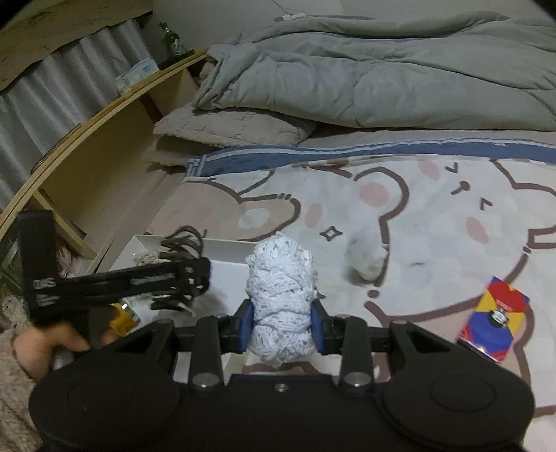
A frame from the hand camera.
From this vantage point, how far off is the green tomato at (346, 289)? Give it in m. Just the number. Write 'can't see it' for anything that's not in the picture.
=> can't see it
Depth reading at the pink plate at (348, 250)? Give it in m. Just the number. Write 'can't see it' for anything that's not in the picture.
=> can't see it
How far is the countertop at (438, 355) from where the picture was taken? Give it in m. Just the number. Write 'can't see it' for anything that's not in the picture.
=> can't see it
Is the box at (226, 249) at less than 0.8m from the camera? Write 'can't see it' for anything that's not in the picture.
=> Yes
At which pixel can you see a colourful carton, and how far away, in m? Write 'can't see it' for anything that's not in the picture.
=> (493, 320), 0.20m
